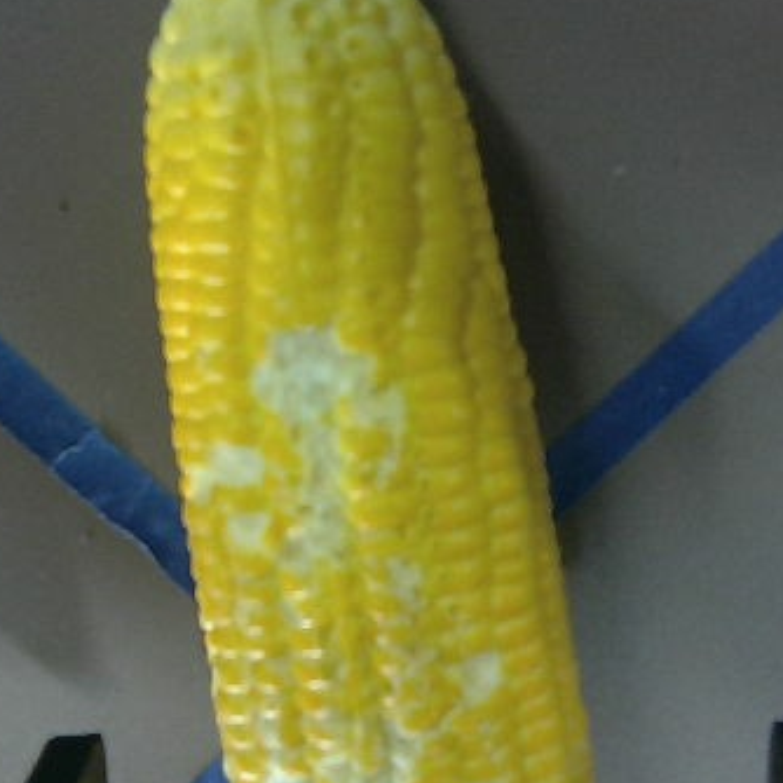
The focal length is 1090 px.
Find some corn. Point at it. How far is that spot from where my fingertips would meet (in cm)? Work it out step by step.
Where the fingertips would meet: pixel (430, 753), depth ≈ 16.0 cm
Corn: pixel (341, 502), depth ≈ 13.1 cm
Forward = object depth − fingertip depth = 13.1 − 16.0 = -2.9 cm
Right of the fingertips ≈ -1.3 cm
Down from the fingertips ≈ -4.1 cm
Distance = √(forward² + right² + down²) = √((-2.9)² + (-1.3)² + (-4.1)²) = 5.2 cm
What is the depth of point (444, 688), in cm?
13.5
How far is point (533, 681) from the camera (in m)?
0.139
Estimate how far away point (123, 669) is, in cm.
17.5
